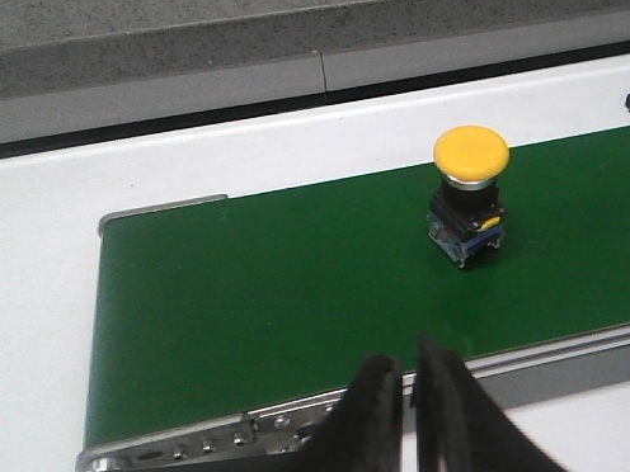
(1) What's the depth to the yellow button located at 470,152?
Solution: ~0.305 meters
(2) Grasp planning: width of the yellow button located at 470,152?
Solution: ~0.036 meters
